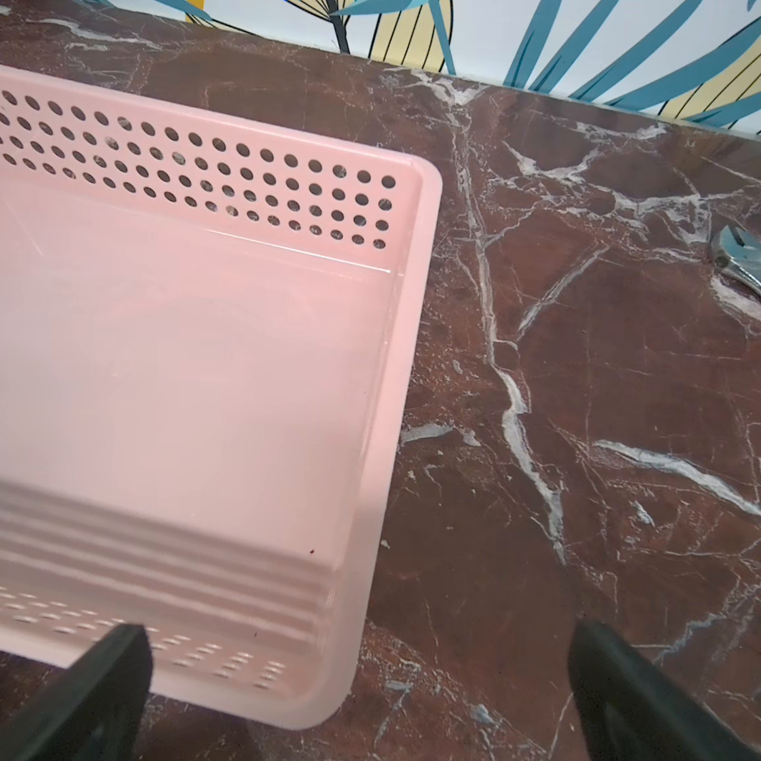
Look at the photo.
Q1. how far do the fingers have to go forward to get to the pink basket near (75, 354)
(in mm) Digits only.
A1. 194

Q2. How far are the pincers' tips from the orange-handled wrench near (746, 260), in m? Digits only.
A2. 0.403

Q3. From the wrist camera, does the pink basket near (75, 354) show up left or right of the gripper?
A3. left

